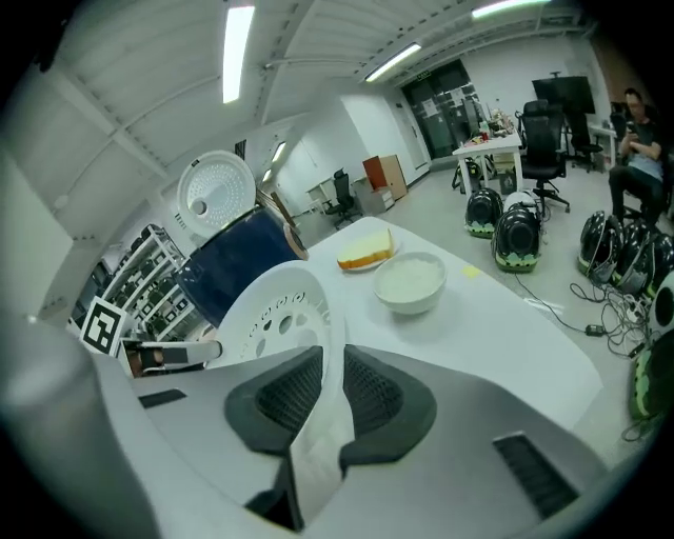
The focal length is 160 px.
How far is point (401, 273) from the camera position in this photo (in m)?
0.22

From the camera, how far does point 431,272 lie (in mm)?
190

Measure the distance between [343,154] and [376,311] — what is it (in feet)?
12.39

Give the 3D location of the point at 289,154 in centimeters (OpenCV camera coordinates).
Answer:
(-139.2, -342.1, 417.3)

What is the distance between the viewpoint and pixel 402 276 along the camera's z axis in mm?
211

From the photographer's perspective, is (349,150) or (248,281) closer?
(248,281)

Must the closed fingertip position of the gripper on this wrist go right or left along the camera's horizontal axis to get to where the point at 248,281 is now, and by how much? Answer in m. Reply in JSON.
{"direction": "left", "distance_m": 0.141}

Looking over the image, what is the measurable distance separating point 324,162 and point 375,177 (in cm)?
155.0

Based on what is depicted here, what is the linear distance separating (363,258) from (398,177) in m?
3.40

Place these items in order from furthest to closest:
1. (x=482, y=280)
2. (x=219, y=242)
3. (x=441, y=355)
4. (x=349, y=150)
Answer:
(x=349, y=150) > (x=219, y=242) > (x=482, y=280) > (x=441, y=355)

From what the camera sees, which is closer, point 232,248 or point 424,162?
point 232,248

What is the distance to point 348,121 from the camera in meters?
2.44

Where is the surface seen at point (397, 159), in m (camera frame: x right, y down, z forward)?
(1.313, -2.229, 2.829)

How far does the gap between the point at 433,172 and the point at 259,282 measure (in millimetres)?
5114

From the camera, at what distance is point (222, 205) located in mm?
415

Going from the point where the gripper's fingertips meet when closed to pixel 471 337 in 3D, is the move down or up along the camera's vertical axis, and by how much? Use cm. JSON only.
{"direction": "down", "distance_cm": 2.4}

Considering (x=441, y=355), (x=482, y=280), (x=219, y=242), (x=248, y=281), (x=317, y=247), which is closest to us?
(x=441, y=355)

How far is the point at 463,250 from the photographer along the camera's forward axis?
1146mm

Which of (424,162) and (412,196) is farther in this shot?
(424,162)

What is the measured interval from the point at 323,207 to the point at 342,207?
0.68m

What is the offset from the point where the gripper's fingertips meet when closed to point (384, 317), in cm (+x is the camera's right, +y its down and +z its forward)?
(7.9, 2.0, 10.9)

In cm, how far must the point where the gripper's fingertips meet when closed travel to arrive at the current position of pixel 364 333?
12.2

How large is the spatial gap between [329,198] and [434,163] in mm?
3098

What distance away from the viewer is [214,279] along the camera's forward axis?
22.7cm

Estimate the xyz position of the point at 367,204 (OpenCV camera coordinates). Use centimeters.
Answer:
(66.4, -126.2, 311.0)

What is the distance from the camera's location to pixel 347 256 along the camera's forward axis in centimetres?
36.0

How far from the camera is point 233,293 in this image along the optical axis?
0.796 ft
